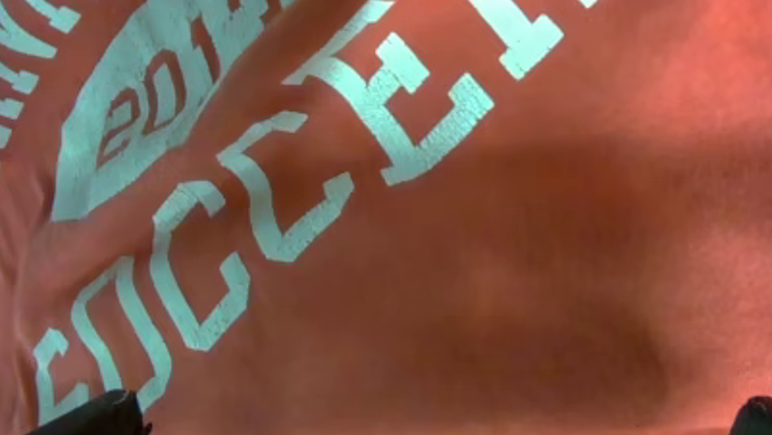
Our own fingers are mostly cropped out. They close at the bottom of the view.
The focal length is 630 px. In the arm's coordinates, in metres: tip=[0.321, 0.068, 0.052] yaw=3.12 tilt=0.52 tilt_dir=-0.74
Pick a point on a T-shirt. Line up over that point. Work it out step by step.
T-shirt: at (463, 160)
Spot straight below the gripper: (523, 337)
Offset right in the picture ≈ -0.018 m
Offset up in the picture ≈ 0.039 m
Picture right, in the arm's axes = (cos(yaw), sin(yaw)) = (cos(3.12), sin(3.12)) = (-1.000, 0.022)
Picture up, in the arm's axes = (-sin(yaw), cos(yaw)) = (-0.022, -1.000)
Move = offset right × picture right + offset up × picture up = -0.018 × (-1.000, 0.022) + 0.039 × (-0.022, -1.000) = (0.017, -0.039) m
New position = tip + move = (0.321, 0.068) + (0.017, -0.039) = (0.338, 0.029) m
Length of the move = √(0.017² + (-0.039)²) = 0.043 m
Lined up before the move (within 0.02 m)? 0.043 ≥ 0.02, so no
